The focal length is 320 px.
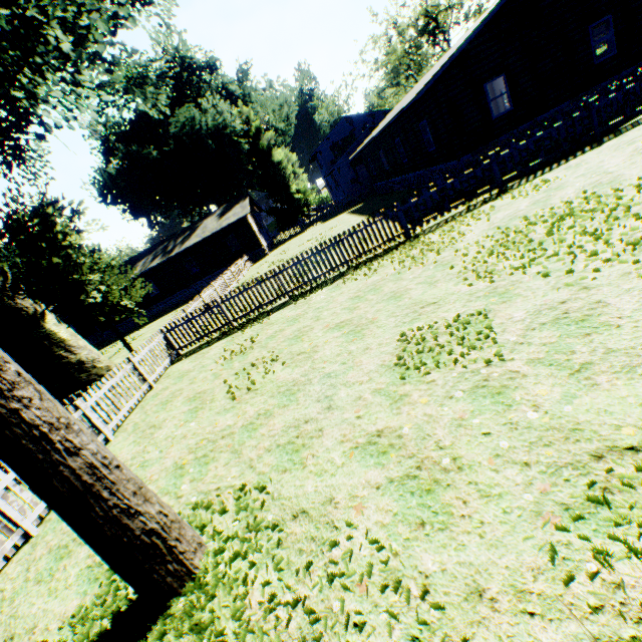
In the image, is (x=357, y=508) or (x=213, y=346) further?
(x=213, y=346)

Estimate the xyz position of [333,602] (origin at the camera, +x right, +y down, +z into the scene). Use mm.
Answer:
(101, 2258, 2576)

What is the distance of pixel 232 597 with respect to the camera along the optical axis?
302 centimetres

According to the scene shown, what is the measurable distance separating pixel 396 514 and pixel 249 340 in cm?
775

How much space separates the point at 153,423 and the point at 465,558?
7453mm

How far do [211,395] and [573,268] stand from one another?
24.6ft

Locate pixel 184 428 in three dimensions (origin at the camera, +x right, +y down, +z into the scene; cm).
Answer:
(-287, 226, 672)

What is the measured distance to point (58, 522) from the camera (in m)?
5.82

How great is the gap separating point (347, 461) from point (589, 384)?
2.63 metres

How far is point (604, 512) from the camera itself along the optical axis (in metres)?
2.26

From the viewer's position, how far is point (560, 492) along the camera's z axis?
249 cm

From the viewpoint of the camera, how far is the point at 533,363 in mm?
3744

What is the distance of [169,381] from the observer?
1031cm

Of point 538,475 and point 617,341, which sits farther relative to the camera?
point 617,341

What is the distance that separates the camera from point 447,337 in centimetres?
503

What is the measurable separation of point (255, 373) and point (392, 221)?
7588 millimetres

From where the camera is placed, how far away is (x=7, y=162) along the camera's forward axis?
23.5 metres

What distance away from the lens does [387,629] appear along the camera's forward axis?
222cm

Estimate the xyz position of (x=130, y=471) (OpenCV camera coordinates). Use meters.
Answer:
(-1.98, 1.57, 3.34)

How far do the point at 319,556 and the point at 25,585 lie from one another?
193 inches

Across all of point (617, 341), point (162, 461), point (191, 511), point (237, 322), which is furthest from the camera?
point (237, 322)

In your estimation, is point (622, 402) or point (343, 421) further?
point (343, 421)

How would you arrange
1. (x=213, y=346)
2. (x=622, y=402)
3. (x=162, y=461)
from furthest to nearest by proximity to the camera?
(x=213, y=346)
(x=162, y=461)
(x=622, y=402)
